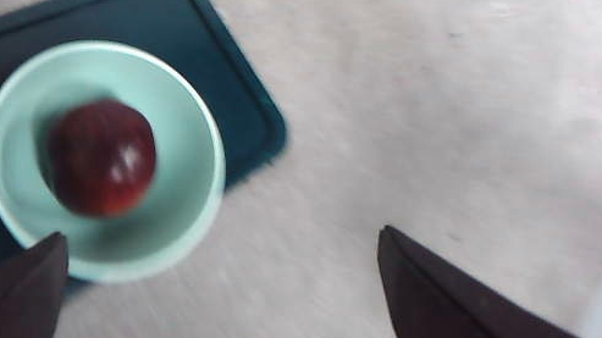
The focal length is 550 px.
- Tell me if the plum at pixel <103, 158> would slide into a 8.2 centimeters opening without touching the sides.
- Yes.
- From where this photo was taken, how far away is the plum at pixel <103, 158> (centimetres)? Use a full sentence.
- The camera sees the plum at pixel <103, 158> at a depth of 28.4 centimeters.
